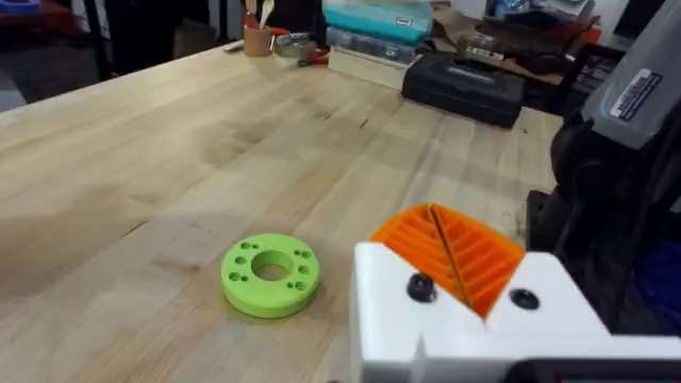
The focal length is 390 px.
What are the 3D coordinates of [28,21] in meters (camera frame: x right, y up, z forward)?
(-2.115, 1.188, 2.651)

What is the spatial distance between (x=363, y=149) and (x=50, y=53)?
9.425 ft

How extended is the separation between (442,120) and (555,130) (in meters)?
0.247

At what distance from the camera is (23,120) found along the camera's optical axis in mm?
519

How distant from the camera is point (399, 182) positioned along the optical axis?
21.02 inches

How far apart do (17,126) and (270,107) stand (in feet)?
1.142

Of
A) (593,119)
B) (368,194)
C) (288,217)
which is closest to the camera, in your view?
(593,119)

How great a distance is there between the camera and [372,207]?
0.478 meters

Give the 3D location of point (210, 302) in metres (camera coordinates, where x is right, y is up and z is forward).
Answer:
(-0.110, -0.093, 0.335)

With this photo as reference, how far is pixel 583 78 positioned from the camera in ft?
5.797

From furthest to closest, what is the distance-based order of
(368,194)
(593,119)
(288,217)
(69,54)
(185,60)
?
(69,54) > (185,60) > (368,194) > (288,217) > (593,119)

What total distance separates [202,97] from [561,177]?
1.796 feet

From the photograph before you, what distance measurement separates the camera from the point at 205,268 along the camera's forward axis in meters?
0.364

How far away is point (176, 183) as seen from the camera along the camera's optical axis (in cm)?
46.0

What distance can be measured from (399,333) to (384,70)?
2.594 ft

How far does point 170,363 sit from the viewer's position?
28.7 cm

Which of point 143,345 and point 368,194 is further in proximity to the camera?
point 368,194

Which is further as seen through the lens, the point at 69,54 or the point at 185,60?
the point at 69,54

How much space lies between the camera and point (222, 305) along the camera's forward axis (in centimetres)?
33.4

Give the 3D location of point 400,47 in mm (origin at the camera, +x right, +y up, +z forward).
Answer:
(131, 307, 804)

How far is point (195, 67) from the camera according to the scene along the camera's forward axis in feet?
2.506

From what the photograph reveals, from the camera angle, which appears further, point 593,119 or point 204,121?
point 204,121

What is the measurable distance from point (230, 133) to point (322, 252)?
0.269 meters
